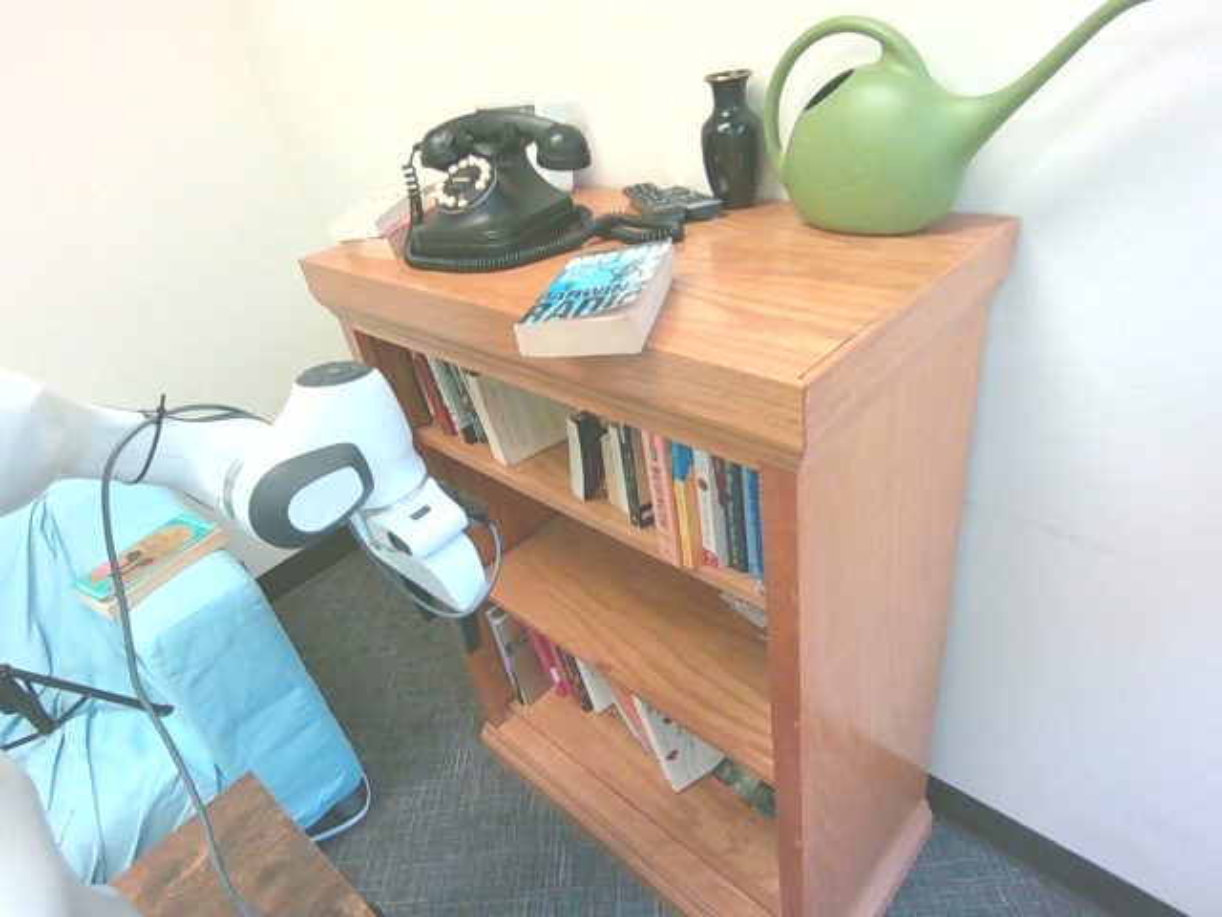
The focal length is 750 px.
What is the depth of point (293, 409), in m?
0.657
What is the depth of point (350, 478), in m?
0.660
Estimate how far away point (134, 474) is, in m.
0.643
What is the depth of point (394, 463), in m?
0.709
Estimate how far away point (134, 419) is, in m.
0.636
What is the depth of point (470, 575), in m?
0.738
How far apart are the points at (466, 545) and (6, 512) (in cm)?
35.4
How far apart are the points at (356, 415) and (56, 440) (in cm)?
22.1
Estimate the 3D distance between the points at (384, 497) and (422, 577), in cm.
10.6
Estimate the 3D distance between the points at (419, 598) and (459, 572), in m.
0.174
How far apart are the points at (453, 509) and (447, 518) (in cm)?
1.4
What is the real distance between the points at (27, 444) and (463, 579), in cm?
36.3
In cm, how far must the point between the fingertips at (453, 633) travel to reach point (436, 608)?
4.3
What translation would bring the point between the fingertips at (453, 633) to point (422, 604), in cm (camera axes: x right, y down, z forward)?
-3.8, -3.2, 0.9
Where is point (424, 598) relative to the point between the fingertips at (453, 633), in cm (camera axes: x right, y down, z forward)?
-3.5, -3.8, 0.8
